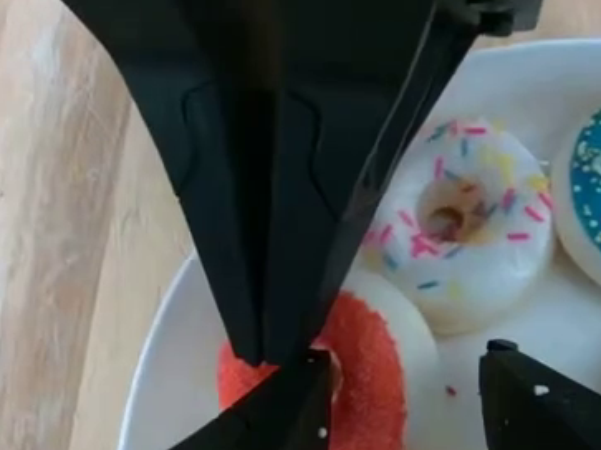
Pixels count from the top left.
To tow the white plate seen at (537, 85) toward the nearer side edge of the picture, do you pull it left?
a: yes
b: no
b
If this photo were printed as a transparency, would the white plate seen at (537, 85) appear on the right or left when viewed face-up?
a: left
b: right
b
